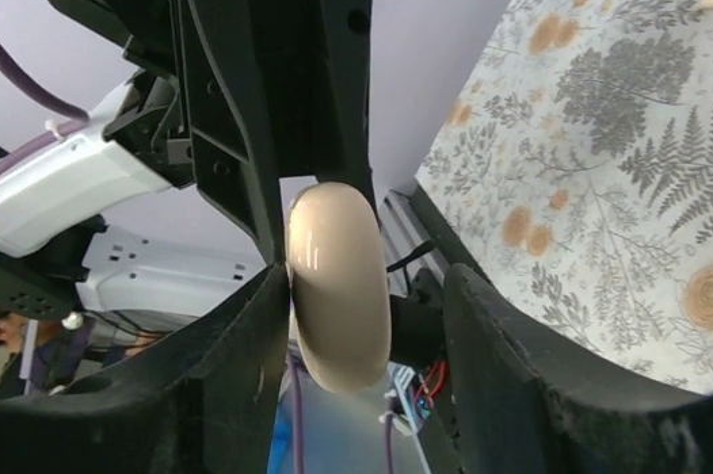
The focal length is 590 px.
The lateral move that lines the hand up with the beige earbud near (340, 314) is 0.6 cm left.
The range from the camera to the beige earbud near (340, 314) is 13.7 cm.
